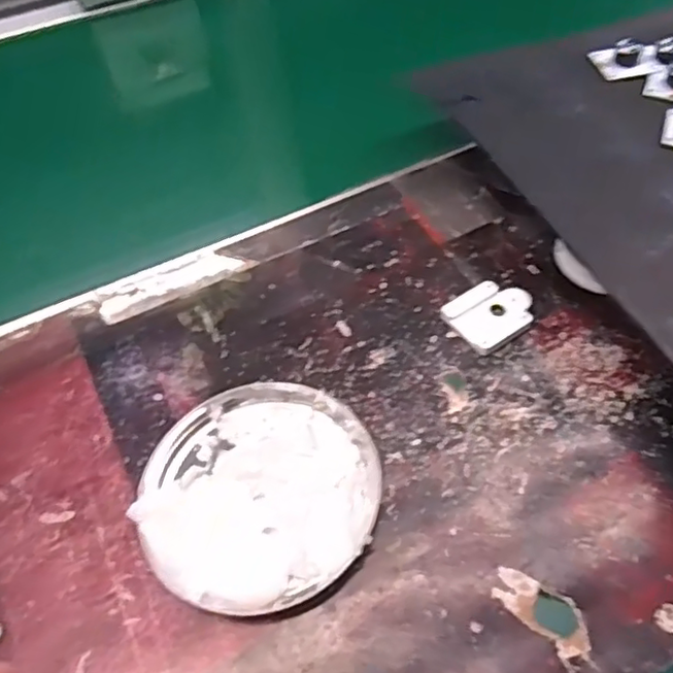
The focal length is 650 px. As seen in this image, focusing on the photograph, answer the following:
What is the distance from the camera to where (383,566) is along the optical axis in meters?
0.343

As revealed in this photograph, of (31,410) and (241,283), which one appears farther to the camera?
(241,283)

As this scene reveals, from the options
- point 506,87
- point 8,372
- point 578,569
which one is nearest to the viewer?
point 578,569

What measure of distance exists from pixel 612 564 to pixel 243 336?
0.260 metres

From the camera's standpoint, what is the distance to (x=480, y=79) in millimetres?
511

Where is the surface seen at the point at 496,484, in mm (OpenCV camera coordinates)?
(91, 83, 361)

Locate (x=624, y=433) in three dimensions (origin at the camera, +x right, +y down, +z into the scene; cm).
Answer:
(16.9, 5.6, 37.1)

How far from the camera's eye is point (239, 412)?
404 mm

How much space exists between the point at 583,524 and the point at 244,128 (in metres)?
0.822

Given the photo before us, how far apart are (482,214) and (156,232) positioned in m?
0.715

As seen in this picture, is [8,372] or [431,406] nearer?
[431,406]

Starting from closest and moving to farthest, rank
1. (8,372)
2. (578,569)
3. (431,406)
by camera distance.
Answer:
(578,569), (431,406), (8,372)

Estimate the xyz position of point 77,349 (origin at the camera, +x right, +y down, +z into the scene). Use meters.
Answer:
(-0.168, 0.008, 0.443)

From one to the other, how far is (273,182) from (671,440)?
32.77 inches

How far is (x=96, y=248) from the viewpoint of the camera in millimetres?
1059

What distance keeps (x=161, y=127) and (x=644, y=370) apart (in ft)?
2.589

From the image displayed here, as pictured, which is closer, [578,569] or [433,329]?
[578,569]

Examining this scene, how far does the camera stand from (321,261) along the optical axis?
0.474m

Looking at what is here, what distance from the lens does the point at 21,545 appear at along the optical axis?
0.371 m

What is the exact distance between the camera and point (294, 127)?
1.005 metres

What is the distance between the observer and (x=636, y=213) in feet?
1.307

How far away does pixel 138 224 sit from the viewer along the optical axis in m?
1.058

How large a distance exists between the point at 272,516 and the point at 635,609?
19.2cm
